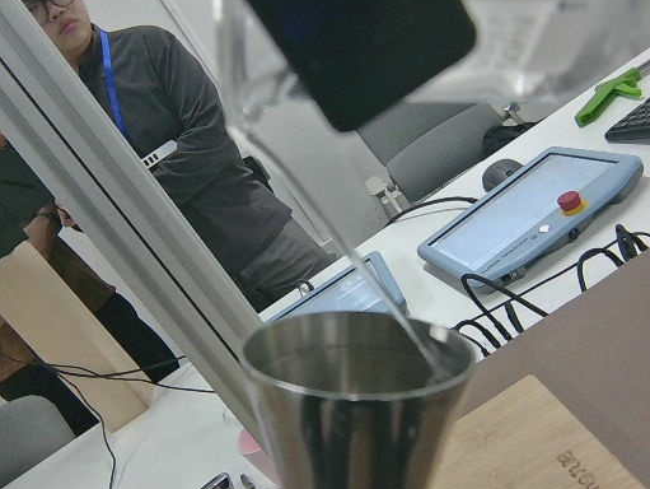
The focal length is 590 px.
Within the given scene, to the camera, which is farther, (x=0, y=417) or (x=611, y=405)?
(x=0, y=417)

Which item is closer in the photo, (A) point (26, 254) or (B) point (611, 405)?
(B) point (611, 405)

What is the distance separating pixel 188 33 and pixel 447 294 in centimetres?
171.5

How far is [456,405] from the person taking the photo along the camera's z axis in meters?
0.179

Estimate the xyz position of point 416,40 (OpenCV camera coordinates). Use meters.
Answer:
(0.020, -0.044, 0.127)

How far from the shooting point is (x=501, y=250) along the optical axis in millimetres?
838

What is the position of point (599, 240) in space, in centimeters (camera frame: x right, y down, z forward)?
(35.5, -0.6, 77.7)

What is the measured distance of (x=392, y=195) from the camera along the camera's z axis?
6.608 ft

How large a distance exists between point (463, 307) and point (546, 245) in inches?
5.41

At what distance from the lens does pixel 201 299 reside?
18.02 inches

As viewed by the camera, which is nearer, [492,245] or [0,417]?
[492,245]

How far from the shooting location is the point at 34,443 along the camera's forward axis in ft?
4.136

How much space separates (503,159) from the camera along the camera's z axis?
1092 millimetres

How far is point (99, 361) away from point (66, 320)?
0.328ft

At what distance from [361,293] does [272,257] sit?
52.7 cm

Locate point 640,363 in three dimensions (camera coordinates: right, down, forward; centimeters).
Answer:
(23.3, 8.8, 44.6)

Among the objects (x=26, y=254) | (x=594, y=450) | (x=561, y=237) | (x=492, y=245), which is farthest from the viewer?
(x=26, y=254)

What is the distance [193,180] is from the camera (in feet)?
4.362

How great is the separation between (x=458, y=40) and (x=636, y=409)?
1.221 ft

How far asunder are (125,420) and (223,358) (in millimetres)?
782

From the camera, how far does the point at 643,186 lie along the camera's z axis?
2.696ft

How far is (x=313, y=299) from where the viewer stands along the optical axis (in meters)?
1.060

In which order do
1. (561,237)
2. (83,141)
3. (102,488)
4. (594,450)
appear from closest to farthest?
1. (594,450)
2. (83,141)
3. (561,237)
4. (102,488)
